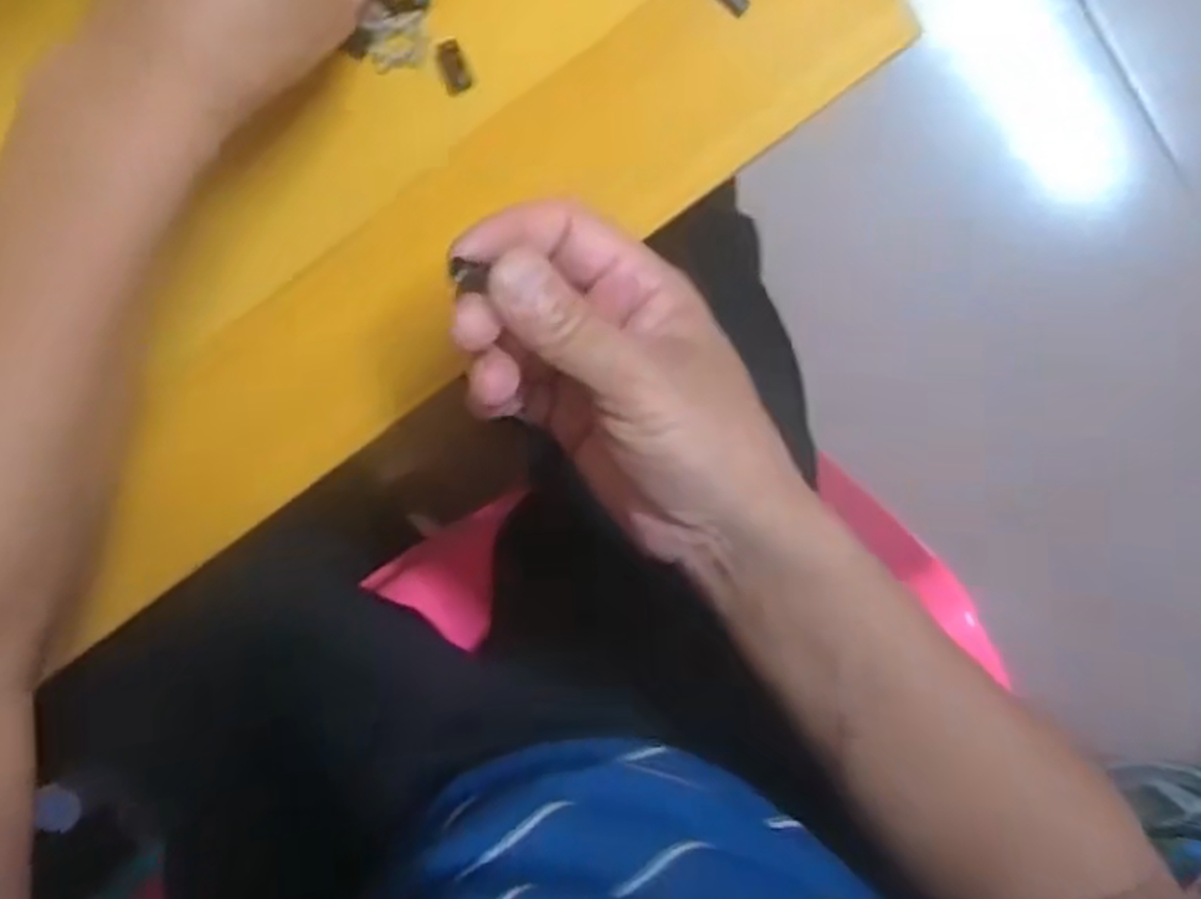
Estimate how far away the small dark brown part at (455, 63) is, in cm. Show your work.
Edges: (442, 41), (464, 92)
Real span ≈ 2.2 cm
Apparent span = √((464 − 442)² + (92 − 41)²) = 56 px
Focal length ≈ 980 px
Distance from the camera = focal length × real span / apparent span = 980 × 2.2 / 56 = 38.5 cm
